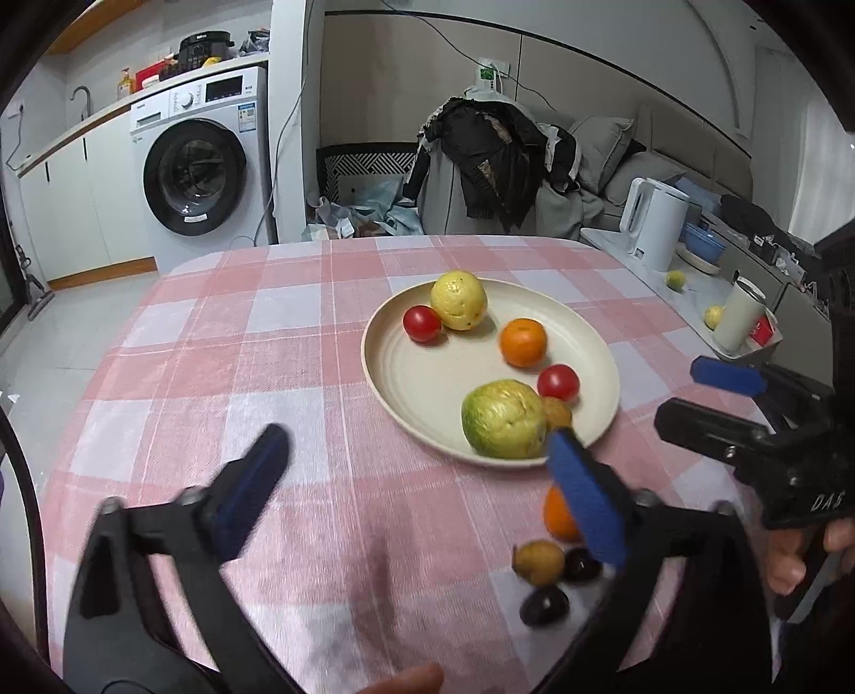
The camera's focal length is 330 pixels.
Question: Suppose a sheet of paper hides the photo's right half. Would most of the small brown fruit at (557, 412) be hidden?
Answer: Yes

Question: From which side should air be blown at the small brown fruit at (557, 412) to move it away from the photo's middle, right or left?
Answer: Left

